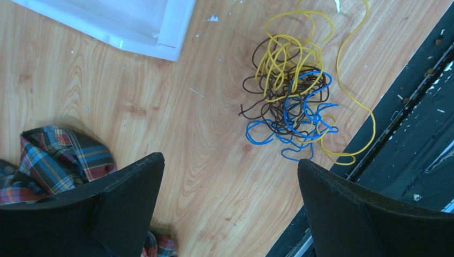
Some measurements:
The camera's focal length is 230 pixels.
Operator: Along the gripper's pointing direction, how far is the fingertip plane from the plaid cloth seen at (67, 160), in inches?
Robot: 4.3 inches
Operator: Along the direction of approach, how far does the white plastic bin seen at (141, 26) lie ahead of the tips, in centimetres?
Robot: 20.5 centimetres
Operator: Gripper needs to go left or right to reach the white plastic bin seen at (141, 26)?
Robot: left
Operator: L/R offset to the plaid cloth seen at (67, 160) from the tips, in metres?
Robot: left: 0.259 metres
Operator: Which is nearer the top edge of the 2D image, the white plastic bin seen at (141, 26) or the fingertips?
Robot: the white plastic bin seen at (141, 26)
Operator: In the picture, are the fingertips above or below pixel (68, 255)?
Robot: above
